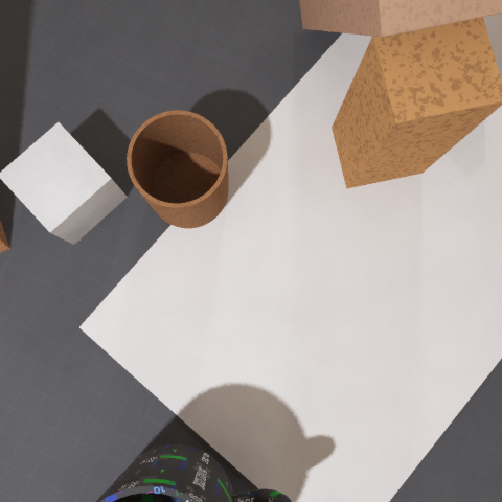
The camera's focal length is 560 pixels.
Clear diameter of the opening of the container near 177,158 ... 5.1 cm
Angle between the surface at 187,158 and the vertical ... 89 degrees
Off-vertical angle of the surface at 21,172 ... 90 degrees
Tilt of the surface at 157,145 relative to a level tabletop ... 89 degrees
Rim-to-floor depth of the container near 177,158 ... 6.5 cm
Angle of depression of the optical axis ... 82 degrees
